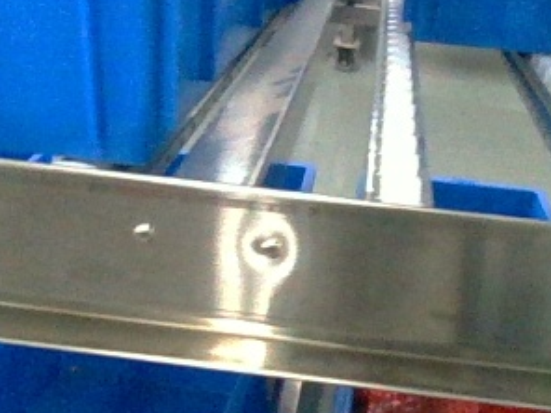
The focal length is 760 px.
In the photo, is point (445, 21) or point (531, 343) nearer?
point (531, 343)

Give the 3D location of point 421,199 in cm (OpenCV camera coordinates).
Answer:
(7.8, -0.3, 40.1)

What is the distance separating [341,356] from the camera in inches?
14.22

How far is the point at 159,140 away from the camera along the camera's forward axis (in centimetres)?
40.6

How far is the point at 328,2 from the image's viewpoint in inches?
31.22

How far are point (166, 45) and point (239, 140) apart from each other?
6.0 centimetres

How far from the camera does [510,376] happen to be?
35.4 centimetres

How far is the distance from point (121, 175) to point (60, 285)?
67 mm

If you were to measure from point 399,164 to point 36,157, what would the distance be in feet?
0.664

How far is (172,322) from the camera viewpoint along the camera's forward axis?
358 mm

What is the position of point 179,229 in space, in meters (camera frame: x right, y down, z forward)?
(-0.042, 0.011, 0.334)

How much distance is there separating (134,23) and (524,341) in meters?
0.233

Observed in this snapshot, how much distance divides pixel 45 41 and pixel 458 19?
50.3 cm

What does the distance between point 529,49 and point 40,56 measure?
1.784 feet

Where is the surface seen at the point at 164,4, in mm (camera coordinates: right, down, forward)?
(-54, -99, 385)

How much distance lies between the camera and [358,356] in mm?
361

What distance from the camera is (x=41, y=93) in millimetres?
381

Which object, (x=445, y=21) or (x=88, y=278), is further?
(x=445, y=21)

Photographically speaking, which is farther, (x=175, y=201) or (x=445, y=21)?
(x=445, y=21)

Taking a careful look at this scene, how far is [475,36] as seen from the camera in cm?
75.8

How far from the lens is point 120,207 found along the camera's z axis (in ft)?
1.089
